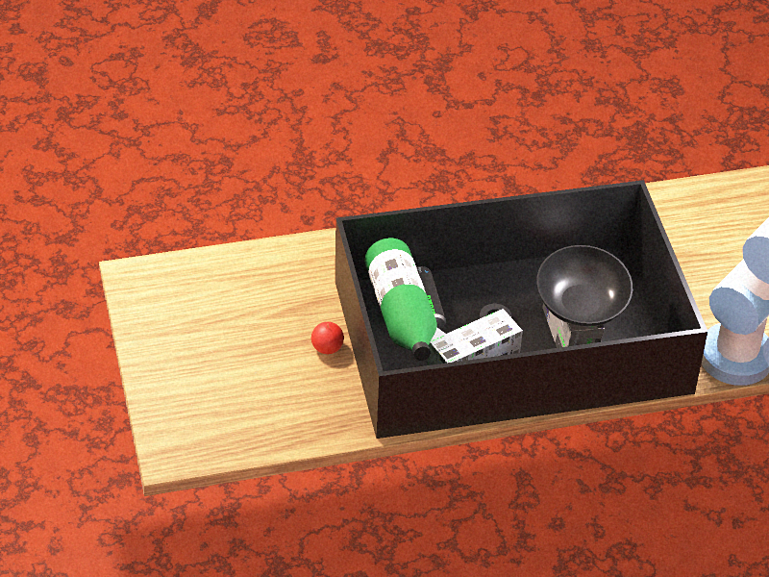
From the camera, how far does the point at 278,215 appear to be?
199.06 inches

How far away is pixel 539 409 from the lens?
149.15 inches

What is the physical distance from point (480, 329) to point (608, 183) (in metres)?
1.468

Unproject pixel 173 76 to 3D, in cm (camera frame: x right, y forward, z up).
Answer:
(-54.6, 540.1, 54.8)

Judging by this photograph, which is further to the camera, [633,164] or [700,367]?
[633,164]

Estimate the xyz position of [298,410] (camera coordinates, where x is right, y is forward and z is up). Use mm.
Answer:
(-156, 3794, -221)

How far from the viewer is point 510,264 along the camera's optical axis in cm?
406.3

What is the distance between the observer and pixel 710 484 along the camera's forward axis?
4522 mm

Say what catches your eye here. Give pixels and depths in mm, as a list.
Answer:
- bowl [584,286]: 3875 mm

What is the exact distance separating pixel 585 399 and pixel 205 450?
27.37 inches

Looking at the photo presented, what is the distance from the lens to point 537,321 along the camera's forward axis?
3960 mm

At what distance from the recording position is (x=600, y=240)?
408.1cm

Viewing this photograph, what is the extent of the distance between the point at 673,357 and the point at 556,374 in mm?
218

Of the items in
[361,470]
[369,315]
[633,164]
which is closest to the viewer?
[369,315]

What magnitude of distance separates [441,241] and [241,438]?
0.567 metres

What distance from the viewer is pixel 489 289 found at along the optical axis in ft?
13.170

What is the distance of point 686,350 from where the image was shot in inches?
147.79

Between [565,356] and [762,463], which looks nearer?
[565,356]
